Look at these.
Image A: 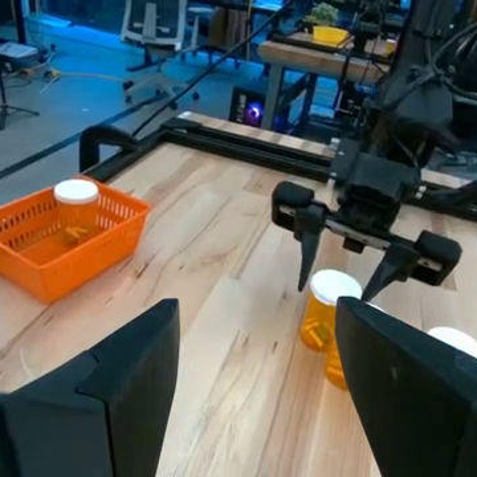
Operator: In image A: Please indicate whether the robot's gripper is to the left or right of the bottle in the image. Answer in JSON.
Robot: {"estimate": "left"}
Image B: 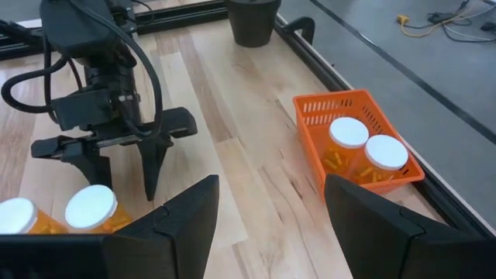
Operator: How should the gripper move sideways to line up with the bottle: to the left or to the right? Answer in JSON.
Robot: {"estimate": "left"}
